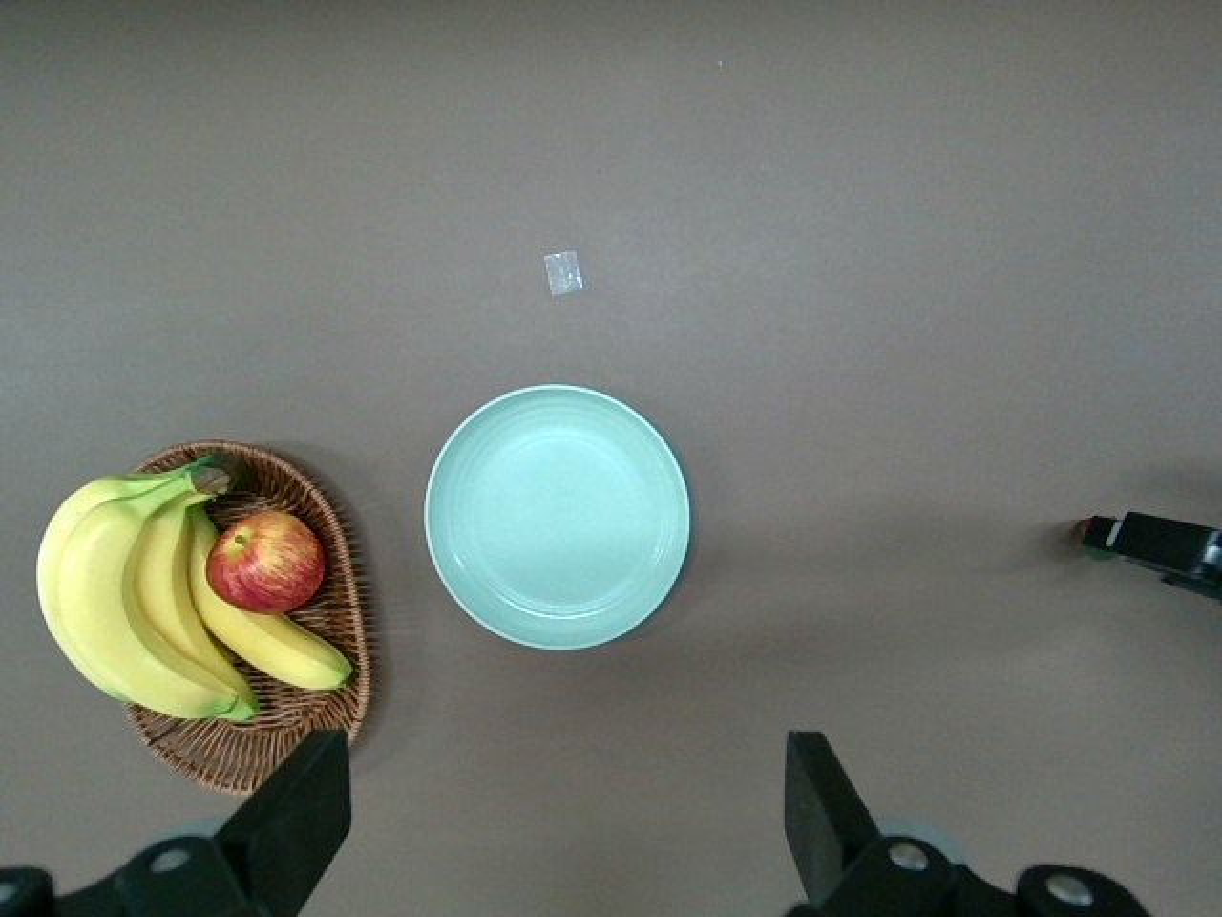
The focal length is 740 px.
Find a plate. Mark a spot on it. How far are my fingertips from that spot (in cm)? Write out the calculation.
Where the fingertips would meet: pixel (570, 746), depth ≈ 16.4 cm
Plate: pixel (556, 518), depth ≈ 56.5 cm
Ahead = object depth − fingertip depth = 56.5 − 16.4 = 40.1 cm
Right of the fingertips ≈ -3.6 cm
Down from the fingertips ≈ -2.3 cm
Total distance = √(ahead² + right² + down²) = √(40.1² + (-3.6)² + (-2.3)²) = 40.3 cm
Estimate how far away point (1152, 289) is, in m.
0.523
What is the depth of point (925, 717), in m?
0.565
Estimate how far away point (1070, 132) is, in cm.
51.6
